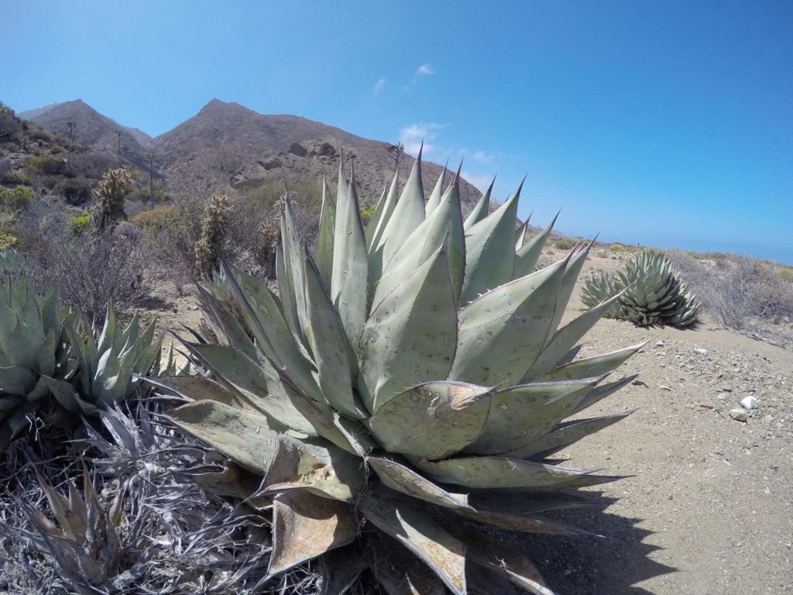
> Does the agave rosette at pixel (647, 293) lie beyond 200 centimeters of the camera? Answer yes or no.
yes
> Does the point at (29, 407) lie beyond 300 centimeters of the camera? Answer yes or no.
no
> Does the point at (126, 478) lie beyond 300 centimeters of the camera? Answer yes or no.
no
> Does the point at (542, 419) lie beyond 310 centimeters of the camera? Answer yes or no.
no
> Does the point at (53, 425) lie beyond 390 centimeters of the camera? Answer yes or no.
no
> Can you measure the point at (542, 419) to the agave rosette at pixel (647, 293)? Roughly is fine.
They're about 108 inches apart.
